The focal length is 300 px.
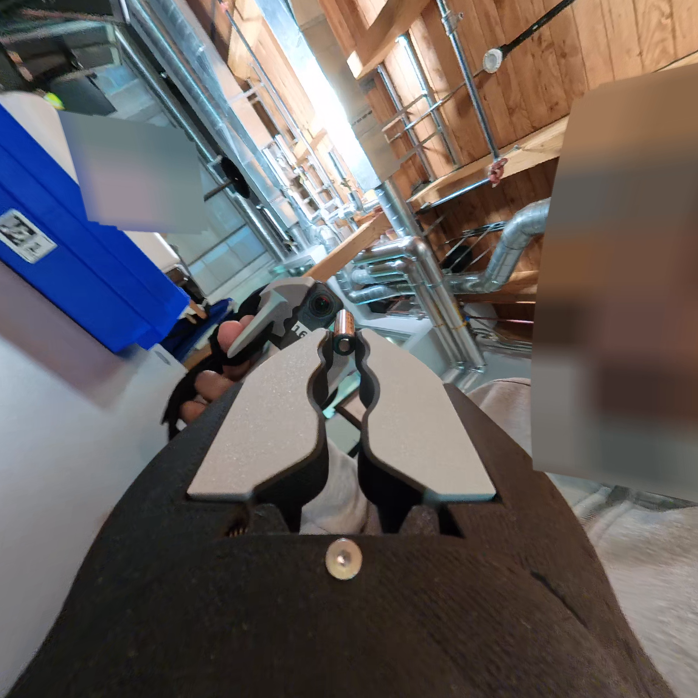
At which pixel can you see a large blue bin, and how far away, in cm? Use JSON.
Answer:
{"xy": [64, 232], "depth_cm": 30.7}

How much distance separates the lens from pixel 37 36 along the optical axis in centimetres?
88.2

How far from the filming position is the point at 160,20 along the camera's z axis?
13.046ft

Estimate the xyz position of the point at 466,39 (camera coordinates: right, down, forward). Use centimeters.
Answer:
(85.5, -224.9, 223.2)

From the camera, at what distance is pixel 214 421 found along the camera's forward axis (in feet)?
0.265

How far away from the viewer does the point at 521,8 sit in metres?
1.918

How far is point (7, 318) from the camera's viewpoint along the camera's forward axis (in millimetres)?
229

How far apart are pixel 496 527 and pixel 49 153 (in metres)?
0.459

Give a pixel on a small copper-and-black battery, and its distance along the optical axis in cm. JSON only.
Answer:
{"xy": [344, 331], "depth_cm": 13.5}

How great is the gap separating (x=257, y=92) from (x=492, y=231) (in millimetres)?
3825

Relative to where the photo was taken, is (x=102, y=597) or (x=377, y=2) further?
(x=377, y=2)

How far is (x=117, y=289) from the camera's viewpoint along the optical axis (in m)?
0.335

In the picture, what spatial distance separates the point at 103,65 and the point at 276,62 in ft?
11.928

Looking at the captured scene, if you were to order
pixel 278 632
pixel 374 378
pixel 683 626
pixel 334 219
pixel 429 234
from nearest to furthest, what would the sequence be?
pixel 278 632 < pixel 374 378 < pixel 683 626 < pixel 429 234 < pixel 334 219

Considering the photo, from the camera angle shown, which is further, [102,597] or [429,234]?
[429,234]

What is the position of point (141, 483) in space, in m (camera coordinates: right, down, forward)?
(-0.045, 0.029, 0.065)

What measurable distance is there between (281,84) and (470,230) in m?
3.088

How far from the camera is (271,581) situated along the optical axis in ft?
0.155

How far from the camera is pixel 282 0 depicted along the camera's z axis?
2.114m
